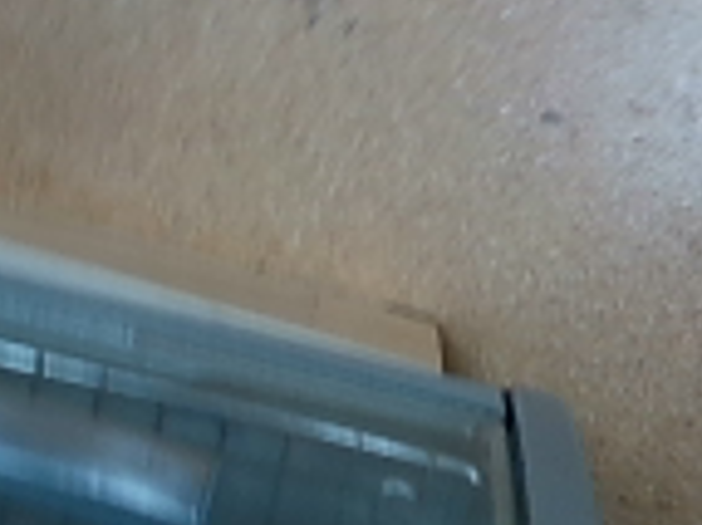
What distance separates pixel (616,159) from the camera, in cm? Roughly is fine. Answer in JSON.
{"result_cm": 53}

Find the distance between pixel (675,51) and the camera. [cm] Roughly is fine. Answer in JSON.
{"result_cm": 52}

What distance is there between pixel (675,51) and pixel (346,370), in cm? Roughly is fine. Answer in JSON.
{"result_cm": 16}

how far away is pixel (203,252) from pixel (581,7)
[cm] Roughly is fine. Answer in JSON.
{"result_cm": 16}

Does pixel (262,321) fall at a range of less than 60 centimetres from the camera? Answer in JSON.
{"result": true}

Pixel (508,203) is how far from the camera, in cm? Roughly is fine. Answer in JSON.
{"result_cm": 53}

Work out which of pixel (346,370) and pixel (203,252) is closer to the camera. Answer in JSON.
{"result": "pixel (346,370)"}

